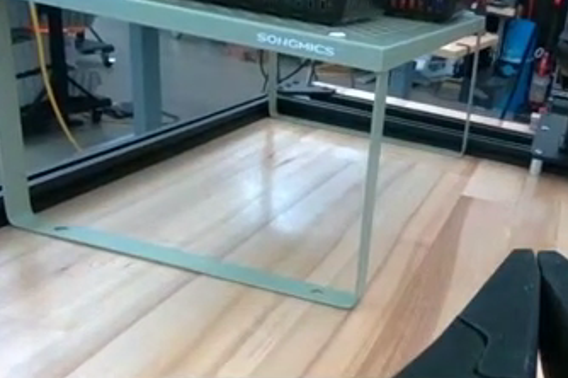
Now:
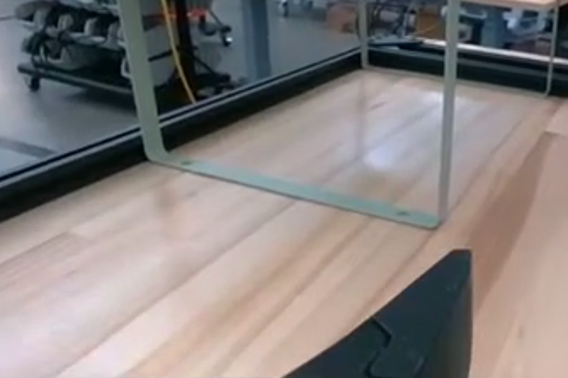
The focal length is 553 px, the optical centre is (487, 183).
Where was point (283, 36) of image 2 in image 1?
[176, 63]
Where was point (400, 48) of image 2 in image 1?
[311, 98]
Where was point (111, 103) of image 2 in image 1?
out of view
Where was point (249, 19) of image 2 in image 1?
[137, 42]
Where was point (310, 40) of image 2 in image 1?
[207, 68]
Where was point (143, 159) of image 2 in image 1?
[4, 223]
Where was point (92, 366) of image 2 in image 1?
out of view
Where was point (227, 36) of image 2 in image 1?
[109, 56]
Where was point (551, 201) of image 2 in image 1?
[470, 275]
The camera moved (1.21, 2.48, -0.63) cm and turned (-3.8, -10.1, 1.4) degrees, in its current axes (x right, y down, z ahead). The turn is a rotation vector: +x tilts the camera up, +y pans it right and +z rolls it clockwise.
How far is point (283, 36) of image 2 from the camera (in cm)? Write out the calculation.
Match in image 1: (176, 63)
Lens distortion: small
Without the rotation = (176, 63) rotated by (3.8, 10.1, -1.4) degrees = (287, 41)
Shift in y = 41 - 36 = 5 px, too small to triangulate
Depth by eye ≈ 352.1 cm
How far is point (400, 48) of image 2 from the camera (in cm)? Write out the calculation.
Match in image 1: (311, 98)
Lens distortion: small
Without the rotation = (311, 98) rotated by (3.8, 10.1, -1.4) degrees = (410, 67)
Shift in y = 67 - 48 = 19 px
Pixels from centre = 67 - 183 = -116 px
Depth = (focal length · move down - pixels from centre · move ahead) / shift = (553 · 2.48 - (-116) · (-0.63)) / 19 = (1371.44 - 73.08) / 19 = 1298.36 / 19 = 68.3 cm
